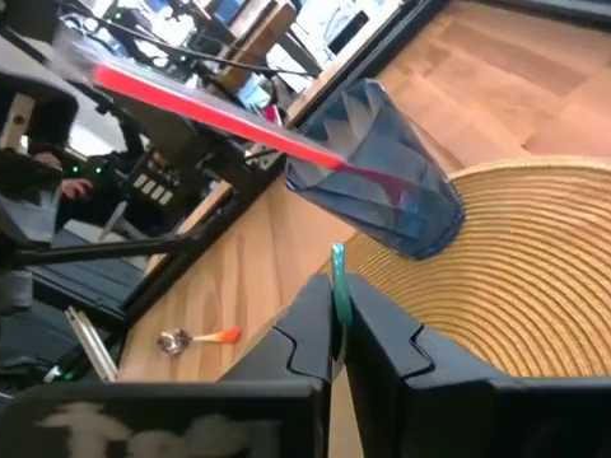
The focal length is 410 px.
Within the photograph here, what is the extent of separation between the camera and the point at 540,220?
0.836 ft

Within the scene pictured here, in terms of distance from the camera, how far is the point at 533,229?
10.05 inches

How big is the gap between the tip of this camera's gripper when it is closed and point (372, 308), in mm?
26

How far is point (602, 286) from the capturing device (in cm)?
20.9

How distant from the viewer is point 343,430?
10.88 inches

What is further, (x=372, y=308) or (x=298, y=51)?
(x=298, y=51)

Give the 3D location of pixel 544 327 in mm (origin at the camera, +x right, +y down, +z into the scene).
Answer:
(127, 53, 220)

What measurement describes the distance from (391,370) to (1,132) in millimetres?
277

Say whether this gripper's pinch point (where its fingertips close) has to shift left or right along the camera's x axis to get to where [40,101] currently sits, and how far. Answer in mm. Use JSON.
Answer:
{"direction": "left", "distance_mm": 173}

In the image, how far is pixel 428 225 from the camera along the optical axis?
0.933ft

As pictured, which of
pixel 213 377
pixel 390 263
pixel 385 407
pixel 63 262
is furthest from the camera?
pixel 63 262

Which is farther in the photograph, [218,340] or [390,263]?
[218,340]

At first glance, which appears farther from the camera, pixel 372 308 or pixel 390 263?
pixel 390 263

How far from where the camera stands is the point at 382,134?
0.241 m

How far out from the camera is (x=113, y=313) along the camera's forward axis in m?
0.716

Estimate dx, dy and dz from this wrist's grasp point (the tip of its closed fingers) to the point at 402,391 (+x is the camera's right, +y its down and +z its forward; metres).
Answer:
(0.004, 0.006, -0.048)

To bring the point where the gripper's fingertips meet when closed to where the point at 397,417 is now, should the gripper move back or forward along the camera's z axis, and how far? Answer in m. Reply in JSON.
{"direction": "back", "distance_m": 0.044}

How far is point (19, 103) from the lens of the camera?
24.4 cm

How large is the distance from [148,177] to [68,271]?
1.176m

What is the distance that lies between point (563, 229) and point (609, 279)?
41 millimetres

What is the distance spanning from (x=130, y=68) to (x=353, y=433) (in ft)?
0.805

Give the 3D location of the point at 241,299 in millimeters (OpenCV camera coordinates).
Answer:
(-76, 83, 491)

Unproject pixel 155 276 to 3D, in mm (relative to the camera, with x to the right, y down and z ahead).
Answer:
(-260, 83, 719)

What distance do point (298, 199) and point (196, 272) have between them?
22.7 centimetres

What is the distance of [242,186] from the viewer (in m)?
0.614

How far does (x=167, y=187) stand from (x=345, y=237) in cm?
158.5

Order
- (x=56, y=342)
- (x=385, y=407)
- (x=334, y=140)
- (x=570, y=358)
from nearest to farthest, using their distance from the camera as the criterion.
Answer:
(x=385, y=407)
(x=570, y=358)
(x=334, y=140)
(x=56, y=342)
